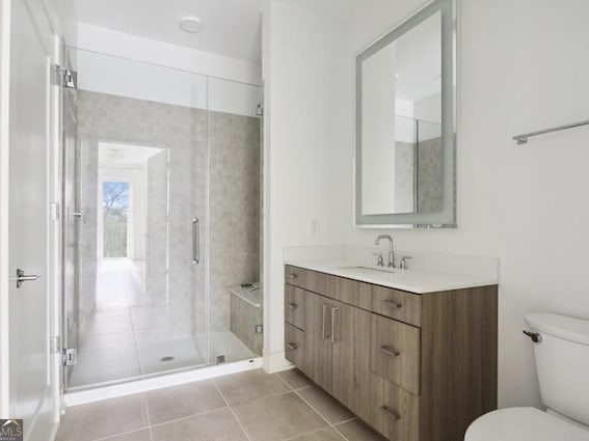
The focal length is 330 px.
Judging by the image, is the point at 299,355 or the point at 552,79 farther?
the point at 299,355

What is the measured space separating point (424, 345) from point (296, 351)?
1197 mm

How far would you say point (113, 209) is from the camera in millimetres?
2636

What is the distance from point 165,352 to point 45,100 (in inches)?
80.7

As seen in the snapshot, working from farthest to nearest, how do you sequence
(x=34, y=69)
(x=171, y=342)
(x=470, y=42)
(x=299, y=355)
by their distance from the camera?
(x=171, y=342), (x=299, y=355), (x=470, y=42), (x=34, y=69)

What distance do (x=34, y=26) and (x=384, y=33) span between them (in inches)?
82.1

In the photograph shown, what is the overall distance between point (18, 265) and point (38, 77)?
0.90m

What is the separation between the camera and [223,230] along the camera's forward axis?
10.4 ft

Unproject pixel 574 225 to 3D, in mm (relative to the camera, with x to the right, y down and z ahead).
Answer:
(1173, 21, 1380)

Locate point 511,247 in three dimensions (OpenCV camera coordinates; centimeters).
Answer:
(106, 13, 160)

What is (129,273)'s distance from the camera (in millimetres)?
2753

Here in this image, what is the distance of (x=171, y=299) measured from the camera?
2.94 metres

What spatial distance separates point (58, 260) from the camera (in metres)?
1.86

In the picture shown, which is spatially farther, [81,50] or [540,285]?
[81,50]

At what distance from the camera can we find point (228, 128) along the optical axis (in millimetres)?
3213

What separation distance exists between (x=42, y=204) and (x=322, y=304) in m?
1.62

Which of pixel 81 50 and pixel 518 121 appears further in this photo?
pixel 81 50

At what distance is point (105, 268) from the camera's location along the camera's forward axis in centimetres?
265

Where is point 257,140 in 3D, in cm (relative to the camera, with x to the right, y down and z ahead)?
(-37, -79, 321)

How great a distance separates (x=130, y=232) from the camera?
2.72m

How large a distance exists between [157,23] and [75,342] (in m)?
2.66

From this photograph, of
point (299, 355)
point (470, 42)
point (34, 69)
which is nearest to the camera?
point (34, 69)

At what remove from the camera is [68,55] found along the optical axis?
2199 millimetres
